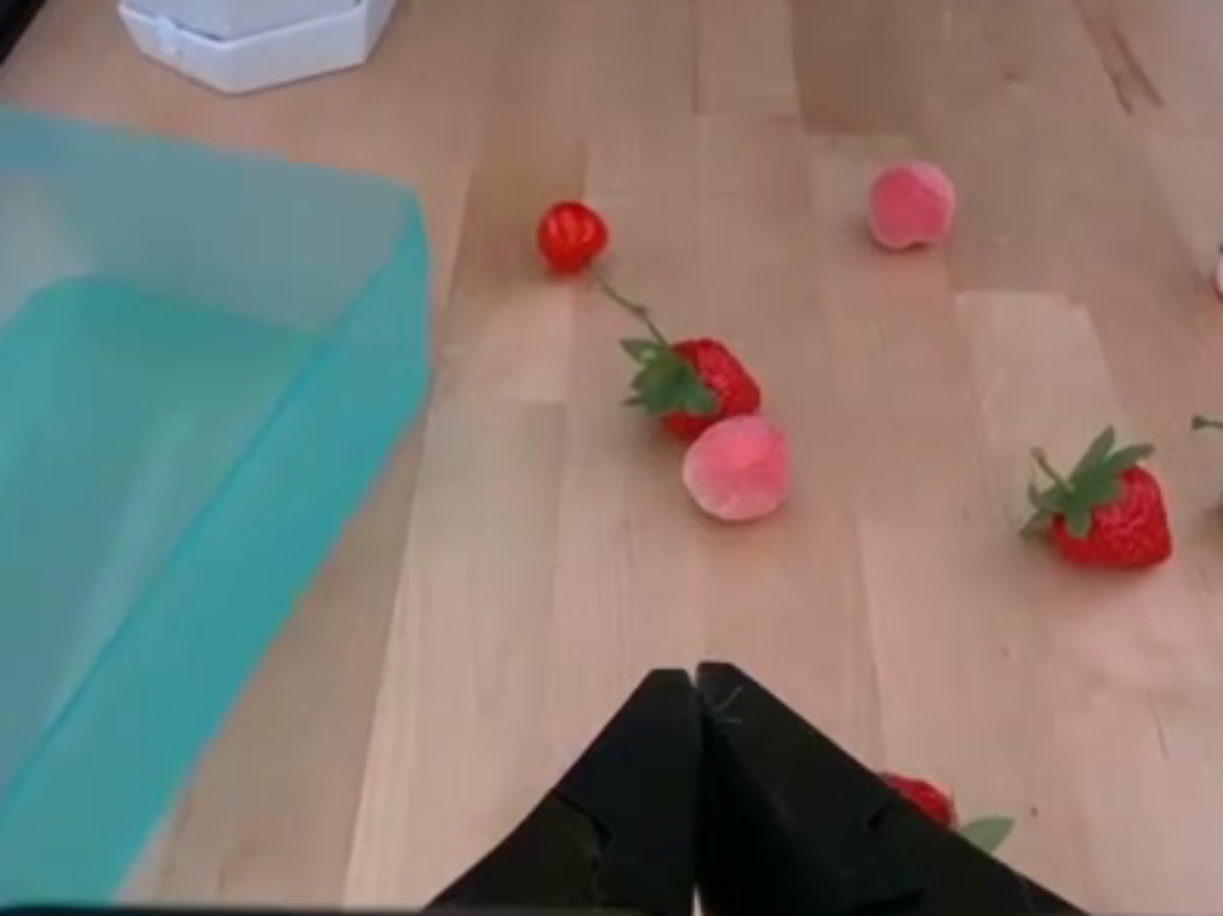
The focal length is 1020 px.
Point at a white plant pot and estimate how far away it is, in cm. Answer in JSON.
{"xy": [254, 26], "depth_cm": 44.8}
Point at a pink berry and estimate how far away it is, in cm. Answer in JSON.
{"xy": [733, 464], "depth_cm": 30.5}
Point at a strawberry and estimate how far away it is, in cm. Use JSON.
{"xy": [1102, 514], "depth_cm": 28.9}
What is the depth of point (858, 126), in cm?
44.3
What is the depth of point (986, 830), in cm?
25.9
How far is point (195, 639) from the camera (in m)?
0.257
